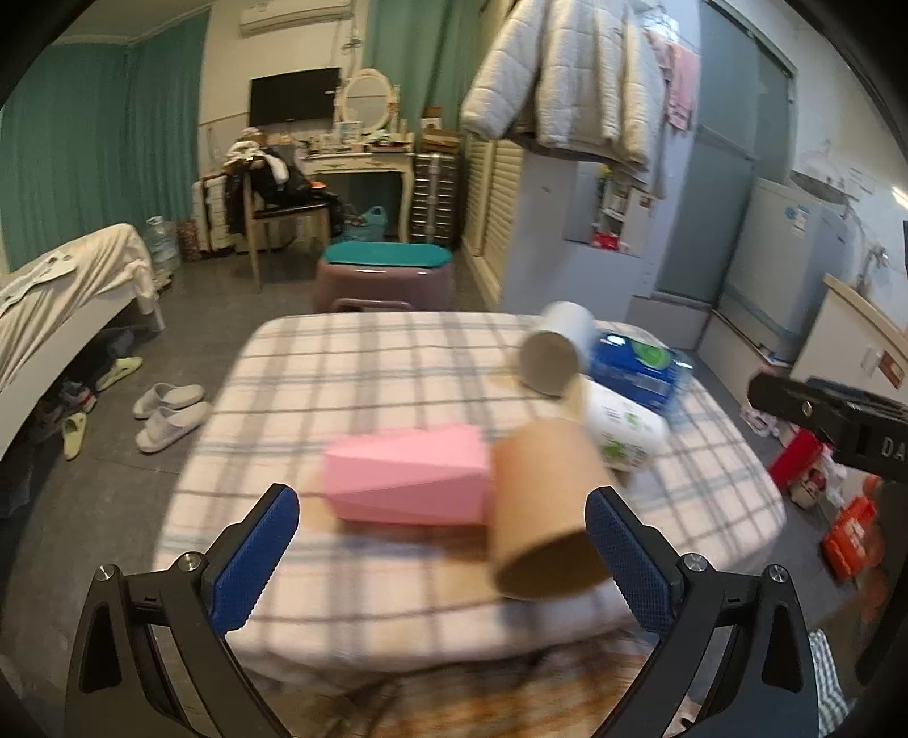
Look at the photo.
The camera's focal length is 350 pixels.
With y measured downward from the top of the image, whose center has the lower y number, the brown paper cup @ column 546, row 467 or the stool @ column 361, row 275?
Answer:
the stool
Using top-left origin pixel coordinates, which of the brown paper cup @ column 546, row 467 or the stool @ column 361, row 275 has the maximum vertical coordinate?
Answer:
the brown paper cup
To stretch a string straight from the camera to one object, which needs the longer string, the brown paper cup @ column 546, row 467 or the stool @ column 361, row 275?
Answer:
the stool
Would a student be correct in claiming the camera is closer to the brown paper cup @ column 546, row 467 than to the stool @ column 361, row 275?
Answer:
yes
